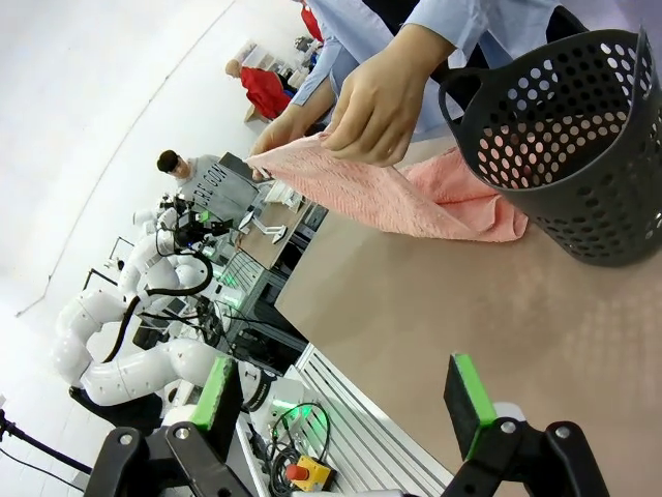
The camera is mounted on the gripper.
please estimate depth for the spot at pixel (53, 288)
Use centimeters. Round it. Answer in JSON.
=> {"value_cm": 347}
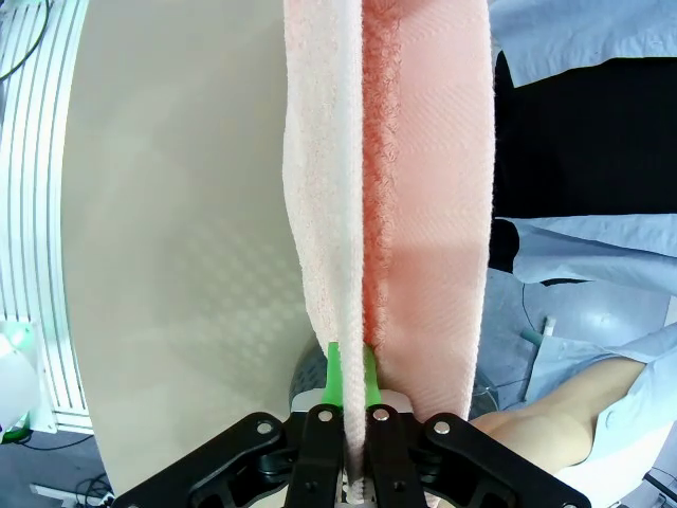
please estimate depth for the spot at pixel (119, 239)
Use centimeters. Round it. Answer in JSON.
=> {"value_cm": 42}
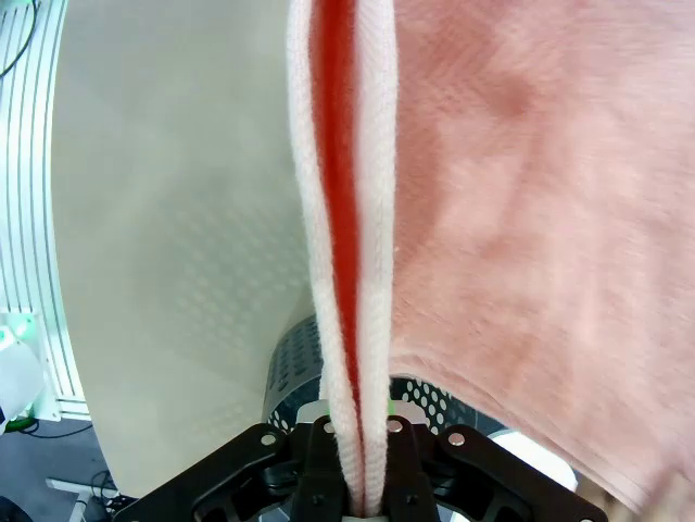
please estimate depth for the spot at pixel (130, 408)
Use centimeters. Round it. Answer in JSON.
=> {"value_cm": 50}
